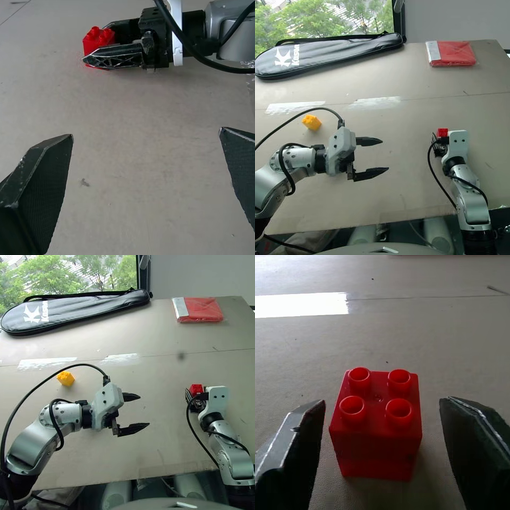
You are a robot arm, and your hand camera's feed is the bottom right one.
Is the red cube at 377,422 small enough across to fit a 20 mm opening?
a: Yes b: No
b: No
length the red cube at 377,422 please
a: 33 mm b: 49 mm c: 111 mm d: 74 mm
b: 49 mm
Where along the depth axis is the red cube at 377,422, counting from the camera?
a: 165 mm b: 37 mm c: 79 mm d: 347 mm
c: 79 mm
